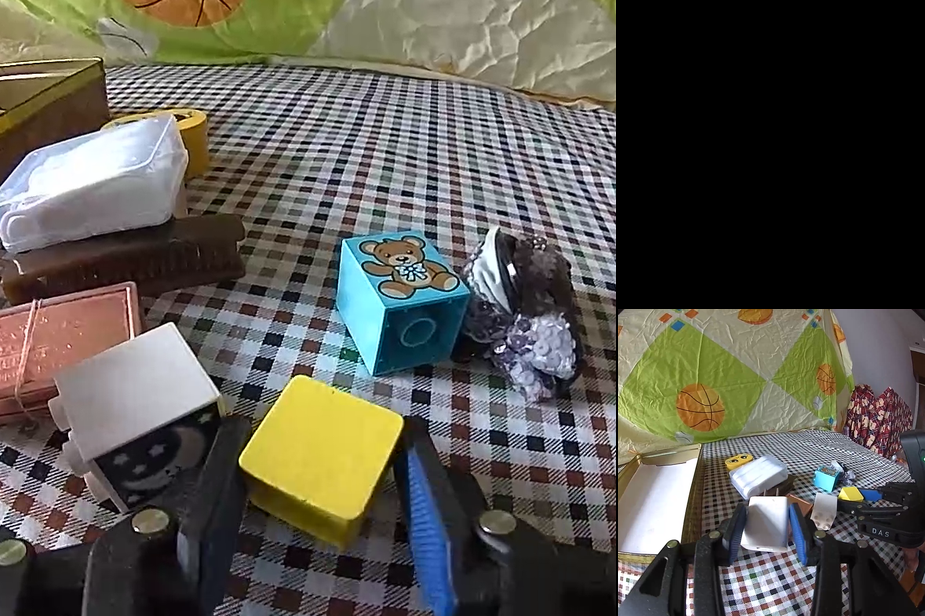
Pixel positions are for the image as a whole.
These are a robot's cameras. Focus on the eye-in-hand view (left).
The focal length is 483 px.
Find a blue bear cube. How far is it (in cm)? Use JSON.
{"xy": [401, 299], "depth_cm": 14.5}
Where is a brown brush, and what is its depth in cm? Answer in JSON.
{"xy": [127, 264], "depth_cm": 17.3}
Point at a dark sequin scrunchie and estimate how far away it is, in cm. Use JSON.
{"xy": [522, 322], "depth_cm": 14.7}
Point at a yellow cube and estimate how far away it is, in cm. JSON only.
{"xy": [322, 460], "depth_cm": 10.0}
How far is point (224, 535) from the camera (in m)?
0.083
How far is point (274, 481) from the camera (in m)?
0.096
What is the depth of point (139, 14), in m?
0.385
